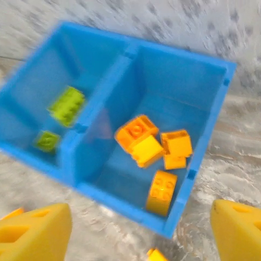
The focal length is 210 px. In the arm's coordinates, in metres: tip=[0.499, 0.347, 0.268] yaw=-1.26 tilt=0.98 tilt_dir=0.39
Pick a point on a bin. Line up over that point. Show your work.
Bin: at (143, 46)
Going straight down, the gripper lands at: (159, 241)
Gap right in the picture ≈ -0.004 m
Gap up in the picture ≈ 0.259 m
Picture right, in the arm's axes = (cos(yaw), sin(yaw)) = (cos(-1.26), sin(-1.26)) = (0.306, -0.952)
Picture up, in the arm's axes = (-sin(yaw), cos(yaw)) = (0.952, 0.306)
Move = gap right × picture right + gap up × picture up = -0.004 × (0.306, -0.952) + 0.259 × (0.952, 0.306) = (0.245, 0.083) m
Goal = tip + move = (0.499, 0.347) + (0.245, 0.083) = (0.744, 0.430) m
Distance to move = √(0.245² + 0.083²) = 0.259 m
Lined up to begin with (within 0.02 m)? 0.259 ≥ 0.02, so no
